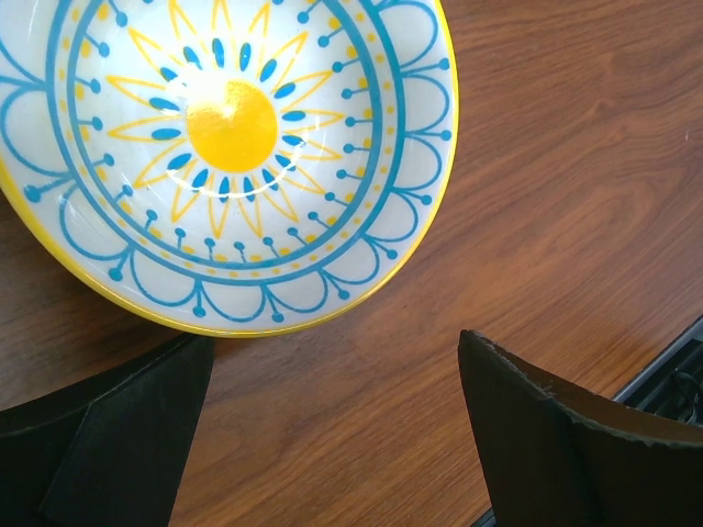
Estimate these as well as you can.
Operator: Give me the range from the camera to the spot at (441, 378). A rough figure will do.
Robot: Approx. 25 centimetres.
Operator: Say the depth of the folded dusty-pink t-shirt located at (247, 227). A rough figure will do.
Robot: No folded dusty-pink t-shirt in this image.
